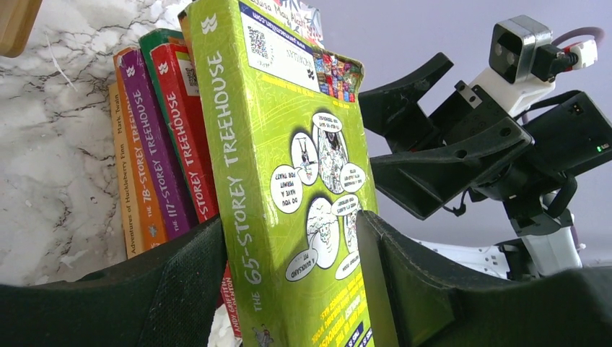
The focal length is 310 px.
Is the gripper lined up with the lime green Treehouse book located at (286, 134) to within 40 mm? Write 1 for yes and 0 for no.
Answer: 1
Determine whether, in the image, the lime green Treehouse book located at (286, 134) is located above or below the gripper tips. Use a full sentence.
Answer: The lime green Treehouse book located at (286, 134) appears above the gripper tips in the image.
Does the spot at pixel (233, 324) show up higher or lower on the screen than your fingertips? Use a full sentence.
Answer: The spot at pixel (233, 324) is lower in the image.
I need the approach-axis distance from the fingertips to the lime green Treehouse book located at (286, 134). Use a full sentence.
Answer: Along the tool axis, the lime green Treehouse book located at (286, 134) sits beyond the tool tip by 28 mm.
